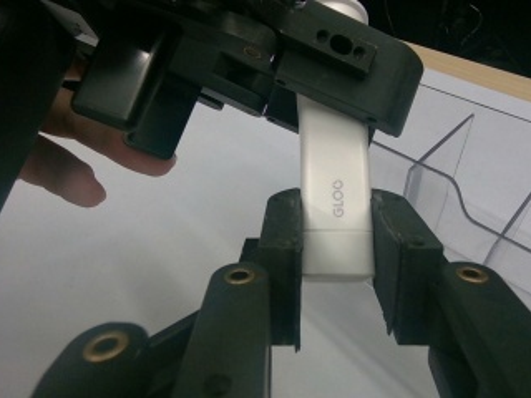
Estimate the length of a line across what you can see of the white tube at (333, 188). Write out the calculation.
Physical span ~ 1.8 cm
Edge pixels: (301, 189), (369, 187)
Span in pixels = sqrt((369 - 301)**2 + (189 - 187)**2) = 68 px
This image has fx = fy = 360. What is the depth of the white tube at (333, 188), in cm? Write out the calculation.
Distance = focal length * physical span / span in pixels = 360 * 1.8 / 68 = 9.5 cm
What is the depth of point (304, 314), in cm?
21.3
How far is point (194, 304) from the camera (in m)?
0.220
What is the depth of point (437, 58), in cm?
49.9
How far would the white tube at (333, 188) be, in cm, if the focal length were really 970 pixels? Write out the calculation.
Distance = focal length * physical span / span in pixels = 970 * 1.8 / 68 = 25.7 cm
